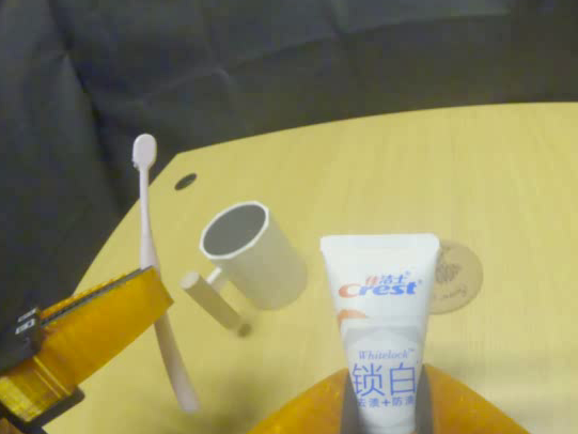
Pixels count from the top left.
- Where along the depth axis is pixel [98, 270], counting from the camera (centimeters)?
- 54 centimeters
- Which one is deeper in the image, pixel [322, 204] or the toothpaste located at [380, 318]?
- pixel [322, 204]
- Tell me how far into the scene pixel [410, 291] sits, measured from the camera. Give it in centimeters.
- 11 centimeters
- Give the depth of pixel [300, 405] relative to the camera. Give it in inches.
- 4 inches
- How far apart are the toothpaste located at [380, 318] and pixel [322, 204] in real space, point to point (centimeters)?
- 32 centimeters
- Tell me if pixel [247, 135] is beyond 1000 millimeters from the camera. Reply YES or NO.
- NO
